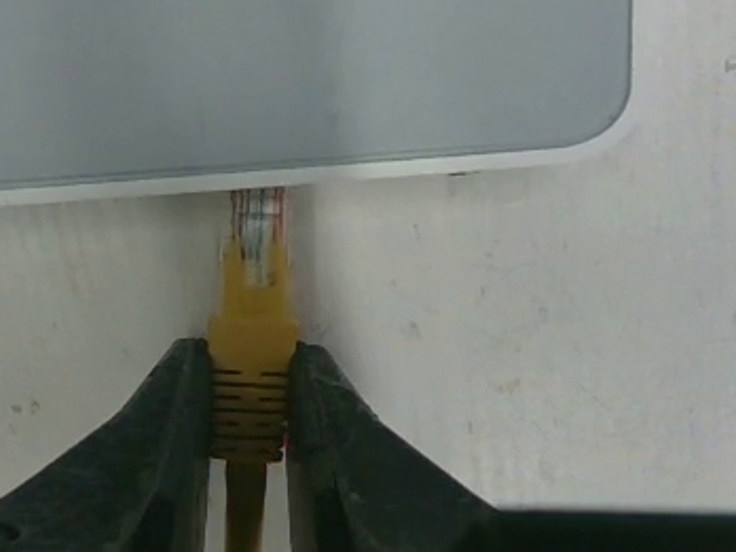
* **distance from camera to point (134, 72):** 12 centimetres.
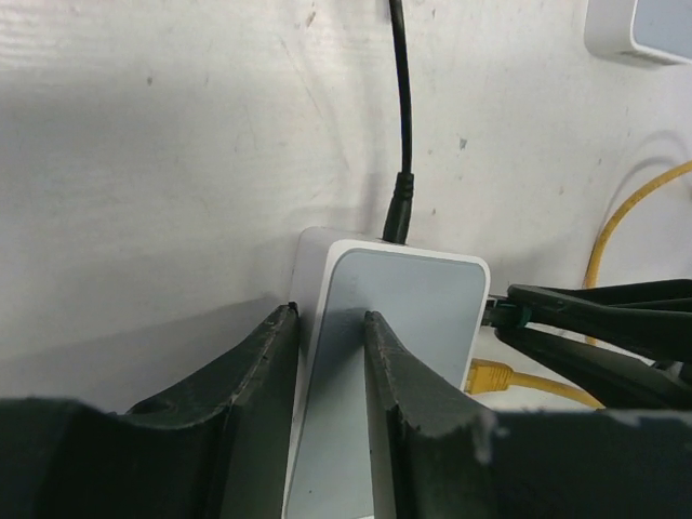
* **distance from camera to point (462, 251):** 21 centimetres.
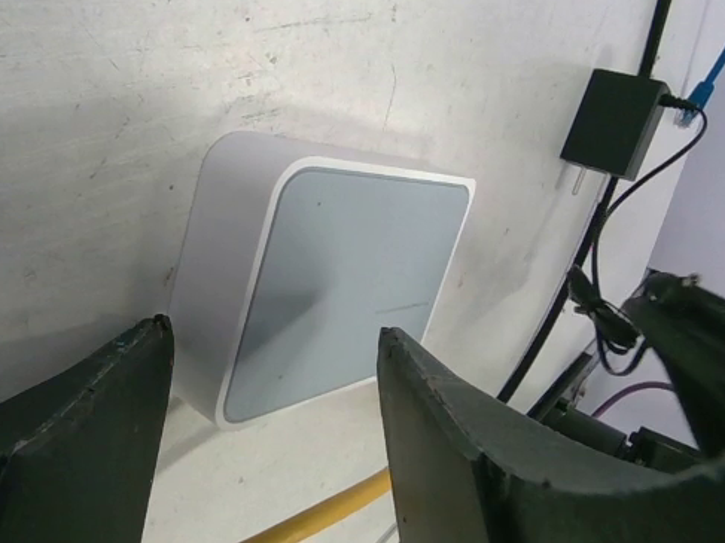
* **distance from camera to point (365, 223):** 16 centimetres.
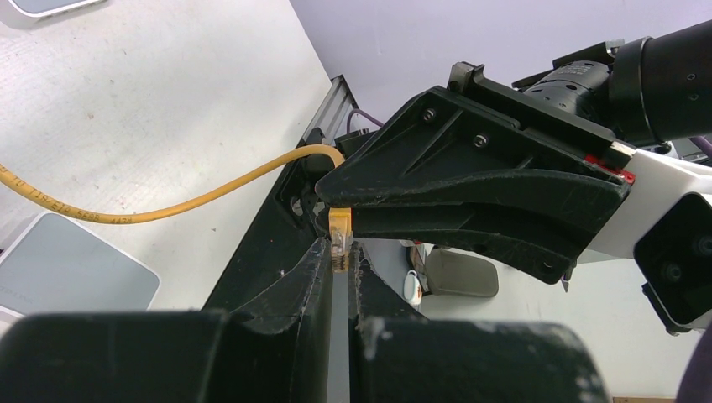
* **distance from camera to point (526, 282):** 259 centimetres.
